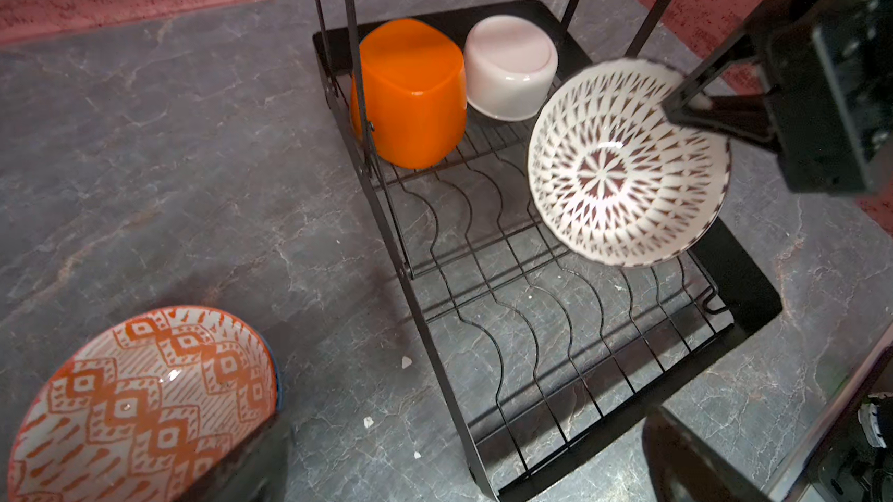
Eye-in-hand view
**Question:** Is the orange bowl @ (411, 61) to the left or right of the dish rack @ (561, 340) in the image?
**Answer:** left

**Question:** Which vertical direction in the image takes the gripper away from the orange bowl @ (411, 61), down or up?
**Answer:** down

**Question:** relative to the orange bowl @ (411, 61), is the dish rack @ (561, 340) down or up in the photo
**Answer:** down

